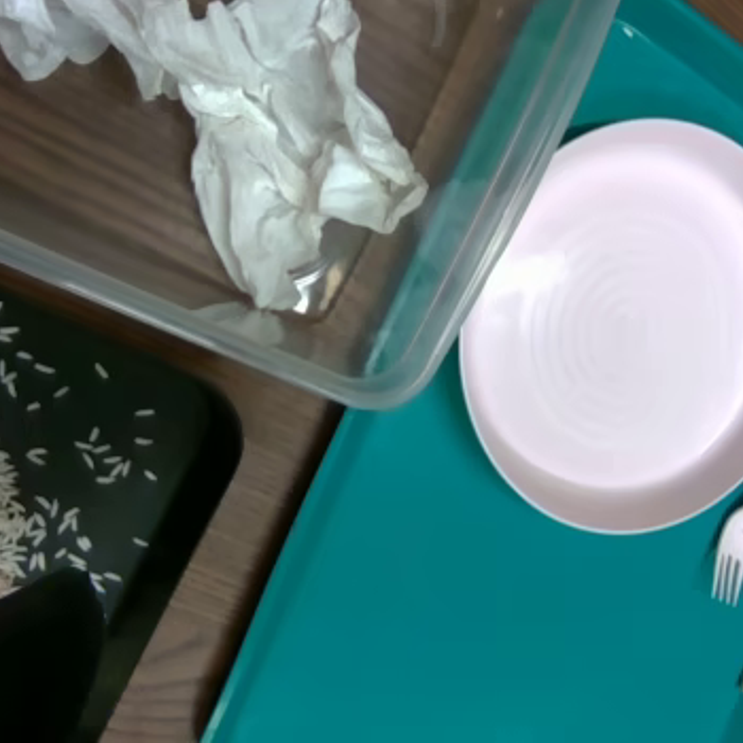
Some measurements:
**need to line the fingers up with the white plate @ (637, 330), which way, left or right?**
right

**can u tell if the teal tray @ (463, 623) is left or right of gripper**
right

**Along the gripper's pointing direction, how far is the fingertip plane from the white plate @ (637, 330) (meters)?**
0.230 meters

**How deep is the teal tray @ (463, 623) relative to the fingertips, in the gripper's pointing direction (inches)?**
6.7 inches

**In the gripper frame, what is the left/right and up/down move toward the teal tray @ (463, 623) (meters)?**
0.016 meters right, 0.183 meters down

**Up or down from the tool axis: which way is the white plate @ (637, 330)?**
down

